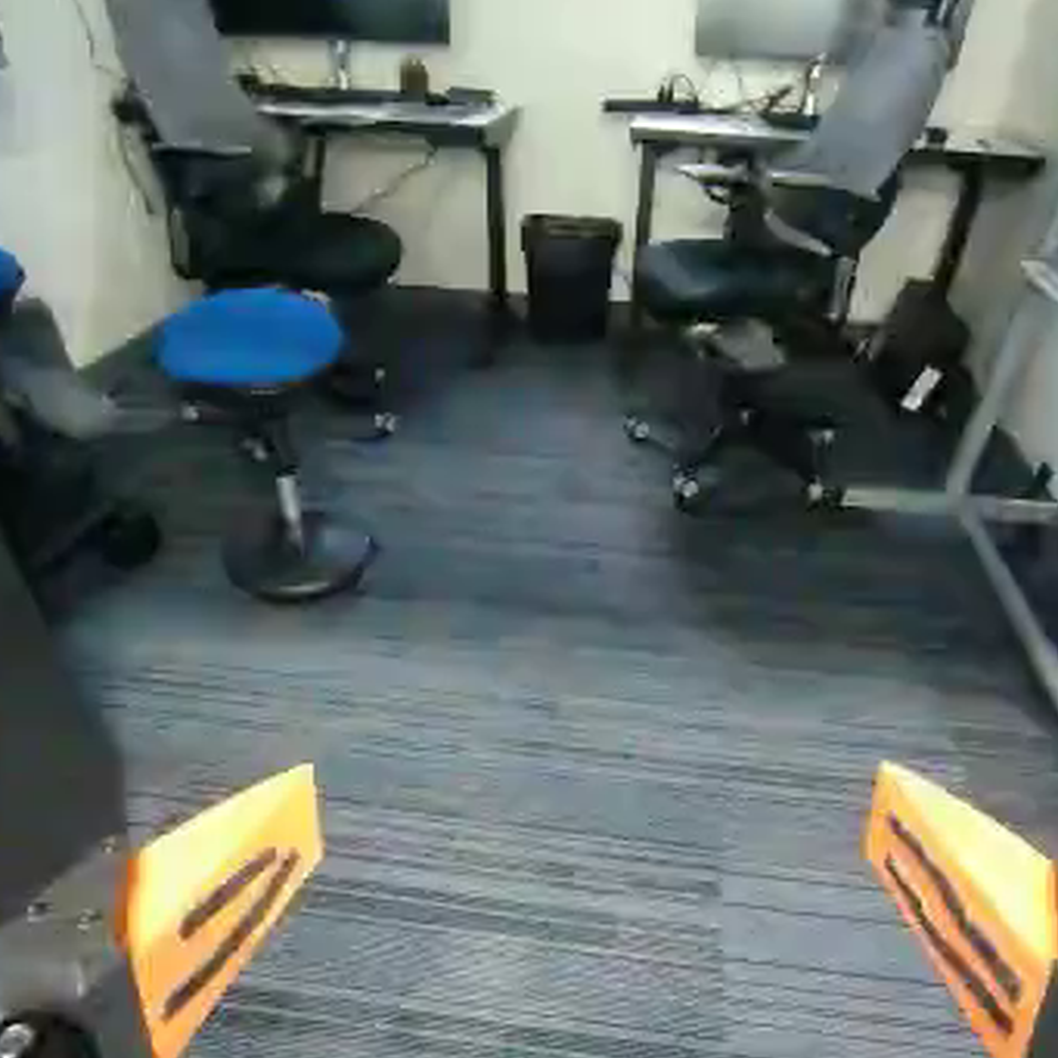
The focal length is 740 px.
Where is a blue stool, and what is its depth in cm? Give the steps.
Position in the image: (243, 352)
Edges: (230, 289), (332, 595)
Apparent size = sqrt((332 - 230)^2 + (595 - 289)^2) = 323 px
Actual size ≈ 62.2 cm
Depth = focal length * actual size / apparent size = 740 * 62.2 / 323 = 142.5 cm
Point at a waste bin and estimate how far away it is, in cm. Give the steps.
Position in the image: (566, 246)
Edges: (529, 277), (609, 277)
Apparent size = 609 - 529 = 80 px
Actual size ≈ 30.9 cm
Depth = focal length * actual size / apparent size = 740 * 30.9 / 80 = 285.8 cm
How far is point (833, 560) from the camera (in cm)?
184.1
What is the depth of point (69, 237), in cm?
222.0
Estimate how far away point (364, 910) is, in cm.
109.9
